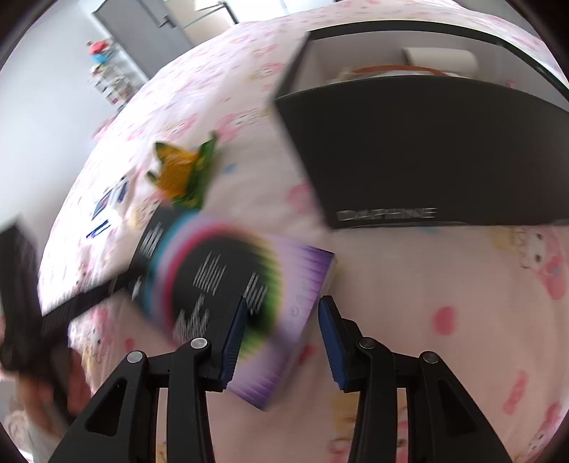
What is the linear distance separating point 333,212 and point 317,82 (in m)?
0.142

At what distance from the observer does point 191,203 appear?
0.222m

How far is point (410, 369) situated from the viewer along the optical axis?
6.1cm

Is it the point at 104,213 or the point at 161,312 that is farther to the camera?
the point at 104,213

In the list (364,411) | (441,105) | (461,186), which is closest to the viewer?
(364,411)

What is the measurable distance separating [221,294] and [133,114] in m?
0.906

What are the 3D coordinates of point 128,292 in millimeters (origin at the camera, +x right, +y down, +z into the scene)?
(-144, 54, 162)

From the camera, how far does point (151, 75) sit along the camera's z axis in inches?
78.09

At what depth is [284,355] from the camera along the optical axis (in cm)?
10.5

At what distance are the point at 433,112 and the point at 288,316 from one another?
128 millimetres

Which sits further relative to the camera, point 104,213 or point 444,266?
point 104,213

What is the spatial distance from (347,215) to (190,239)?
120 mm

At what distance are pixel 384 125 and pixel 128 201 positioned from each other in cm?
36.1

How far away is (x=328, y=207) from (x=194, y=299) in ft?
0.373

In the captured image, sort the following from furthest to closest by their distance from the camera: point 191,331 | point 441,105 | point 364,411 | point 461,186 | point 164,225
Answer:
point 164,225 → point 191,331 → point 461,186 → point 441,105 → point 364,411

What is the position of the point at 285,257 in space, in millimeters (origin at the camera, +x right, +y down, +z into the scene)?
(1, 15, 131)

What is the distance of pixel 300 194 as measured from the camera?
0.189 meters

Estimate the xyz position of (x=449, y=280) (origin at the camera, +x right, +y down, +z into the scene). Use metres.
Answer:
(0.109, 0.031, 0.113)

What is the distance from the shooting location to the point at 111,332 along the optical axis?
174 mm

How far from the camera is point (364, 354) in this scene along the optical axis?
0.222 ft

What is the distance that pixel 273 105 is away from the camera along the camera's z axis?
0.093 meters

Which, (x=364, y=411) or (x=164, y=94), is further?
(x=164, y=94)

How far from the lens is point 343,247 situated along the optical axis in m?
0.155
